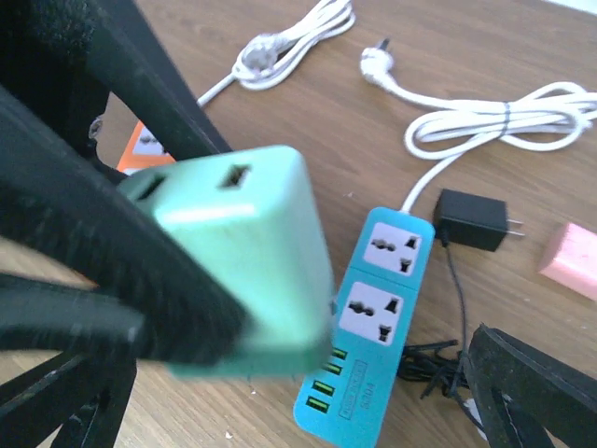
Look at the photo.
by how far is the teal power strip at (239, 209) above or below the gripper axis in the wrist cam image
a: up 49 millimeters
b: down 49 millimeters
a
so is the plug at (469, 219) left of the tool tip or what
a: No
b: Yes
a
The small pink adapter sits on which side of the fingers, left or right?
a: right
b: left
a
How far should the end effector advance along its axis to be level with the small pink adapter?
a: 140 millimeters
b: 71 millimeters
a
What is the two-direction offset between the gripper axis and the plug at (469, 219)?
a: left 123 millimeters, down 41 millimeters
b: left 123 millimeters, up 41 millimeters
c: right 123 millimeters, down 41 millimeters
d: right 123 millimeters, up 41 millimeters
c
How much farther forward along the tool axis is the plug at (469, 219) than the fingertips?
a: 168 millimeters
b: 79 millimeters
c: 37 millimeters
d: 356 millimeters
a
